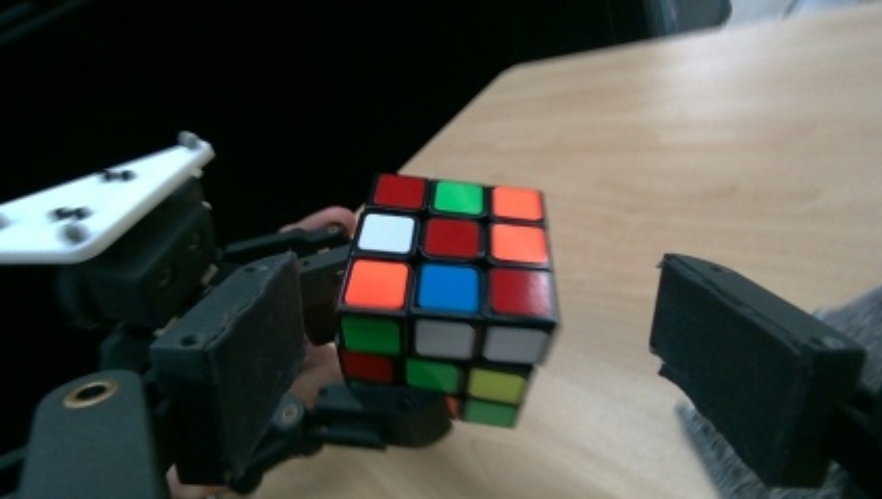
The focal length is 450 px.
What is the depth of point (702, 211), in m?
0.291
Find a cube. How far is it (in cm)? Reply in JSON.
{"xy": [448, 292], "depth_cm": 12.0}
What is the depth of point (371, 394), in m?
0.138
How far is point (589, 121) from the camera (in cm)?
44.2
